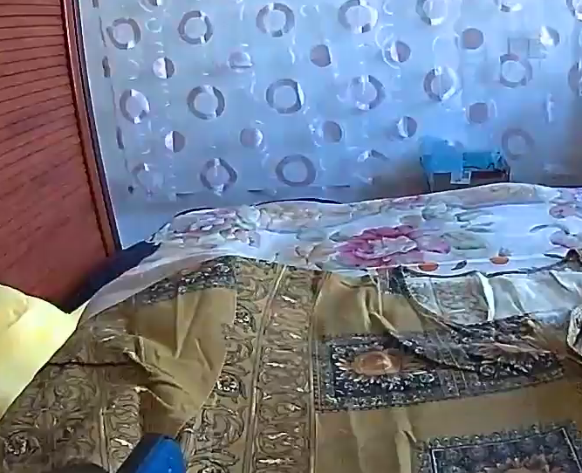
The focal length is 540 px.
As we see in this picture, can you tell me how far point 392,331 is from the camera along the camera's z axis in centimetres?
38.8

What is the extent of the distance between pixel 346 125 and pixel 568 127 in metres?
0.91

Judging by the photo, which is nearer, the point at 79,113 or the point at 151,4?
the point at 79,113

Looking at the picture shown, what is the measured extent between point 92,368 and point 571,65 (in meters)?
2.15

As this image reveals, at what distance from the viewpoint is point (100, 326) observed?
1.246 ft

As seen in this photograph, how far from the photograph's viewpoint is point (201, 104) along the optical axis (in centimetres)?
213.3

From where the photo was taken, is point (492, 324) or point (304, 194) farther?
point (304, 194)

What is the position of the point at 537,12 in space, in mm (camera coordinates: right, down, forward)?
(928, -920, 1854)

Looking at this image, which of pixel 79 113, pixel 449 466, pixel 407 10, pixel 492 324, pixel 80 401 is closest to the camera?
pixel 449 466

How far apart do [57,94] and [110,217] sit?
1.203ft

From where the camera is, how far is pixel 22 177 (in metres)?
0.98

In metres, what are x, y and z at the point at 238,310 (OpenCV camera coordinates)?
(-0.040, 0.055, 0.405)

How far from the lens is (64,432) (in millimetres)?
279

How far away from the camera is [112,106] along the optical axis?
215.8cm

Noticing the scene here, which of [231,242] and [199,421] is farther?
[231,242]

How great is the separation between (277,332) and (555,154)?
200.4cm

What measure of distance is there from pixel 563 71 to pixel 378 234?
50.55 inches

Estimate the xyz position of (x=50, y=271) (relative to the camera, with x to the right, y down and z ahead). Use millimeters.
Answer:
(-508, 61, 1053)

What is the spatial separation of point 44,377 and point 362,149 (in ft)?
6.28

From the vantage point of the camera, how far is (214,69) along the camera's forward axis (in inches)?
81.92

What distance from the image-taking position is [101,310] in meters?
0.42

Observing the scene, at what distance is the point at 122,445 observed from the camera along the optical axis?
0.868 ft

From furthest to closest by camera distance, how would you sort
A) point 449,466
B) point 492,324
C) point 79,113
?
point 79,113, point 492,324, point 449,466
